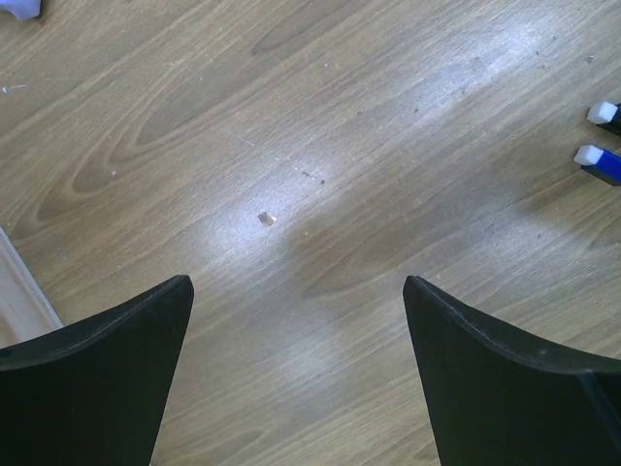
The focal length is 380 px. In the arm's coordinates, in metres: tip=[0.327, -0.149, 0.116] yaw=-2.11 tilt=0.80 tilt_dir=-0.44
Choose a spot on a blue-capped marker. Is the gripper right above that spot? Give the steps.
Blue-capped marker: at (600, 162)
Where the gripper would land: (319, 254)
Offset right in the image ≈ 0.160 m
Offset up in the image ≈ 0.055 m
Image right, in the arm's axes = (cos(yaw), sin(yaw)) = (cos(-2.11), sin(-2.11)) = (-0.513, -0.858)
Image up, in the arm's axes = (-sin(yaw), cos(yaw)) = (0.858, -0.513)
Move = offset right * image right + offset up * image up = 0.160 * (-0.513, -0.858) + 0.055 * (0.858, -0.513) = (-0.035, -0.165) m
New position = tip + move = (0.327, -0.149) + (-0.035, -0.165) = (0.292, -0.314) m
Distance to move = sqrt((-0.035)^2 + (-0.165)^2) = 0.169 m
Lined up (within 0.02 m)? 0.169 >= 0.02, so no
